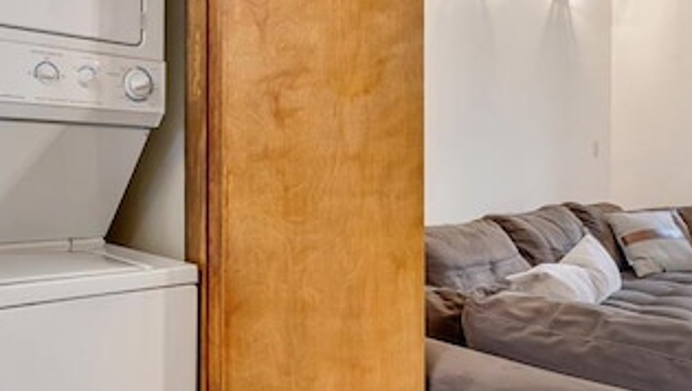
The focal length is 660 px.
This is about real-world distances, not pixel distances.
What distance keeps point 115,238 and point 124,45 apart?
43 centimetres

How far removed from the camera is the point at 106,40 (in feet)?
3.30

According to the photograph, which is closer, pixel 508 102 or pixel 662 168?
pixel 508 102

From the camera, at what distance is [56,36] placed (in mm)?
945

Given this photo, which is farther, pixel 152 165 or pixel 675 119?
pixel 675 119

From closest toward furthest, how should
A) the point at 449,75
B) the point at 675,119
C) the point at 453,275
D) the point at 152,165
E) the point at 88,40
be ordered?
the point at 88,40 < the point at 152,165 < the point at 453,275 < the point at 449,75 < the point at 675,119

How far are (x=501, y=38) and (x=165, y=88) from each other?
3.10 m

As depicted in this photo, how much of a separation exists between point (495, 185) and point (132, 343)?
3153mm

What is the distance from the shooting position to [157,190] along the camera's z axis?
1.18 m

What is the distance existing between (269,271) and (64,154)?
393 mm

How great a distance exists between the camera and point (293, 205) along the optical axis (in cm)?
107

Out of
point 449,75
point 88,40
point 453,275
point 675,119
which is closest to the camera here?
point 88,40

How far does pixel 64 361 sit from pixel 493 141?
3.25 meters

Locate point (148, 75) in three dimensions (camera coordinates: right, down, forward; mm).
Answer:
(-334, -202, 1060)

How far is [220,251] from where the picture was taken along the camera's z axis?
1.00 meters

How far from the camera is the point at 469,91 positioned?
3.64 metres

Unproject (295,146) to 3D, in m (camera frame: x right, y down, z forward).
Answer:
(-0.09, -0.08, 1.06)

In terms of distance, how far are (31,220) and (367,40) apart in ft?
2.19

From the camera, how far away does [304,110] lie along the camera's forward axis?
1.07m

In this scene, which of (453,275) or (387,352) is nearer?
(387,352)

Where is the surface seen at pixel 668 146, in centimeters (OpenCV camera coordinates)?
(224, -36, 516)

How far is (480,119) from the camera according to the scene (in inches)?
147

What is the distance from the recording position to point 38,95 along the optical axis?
0.93 m
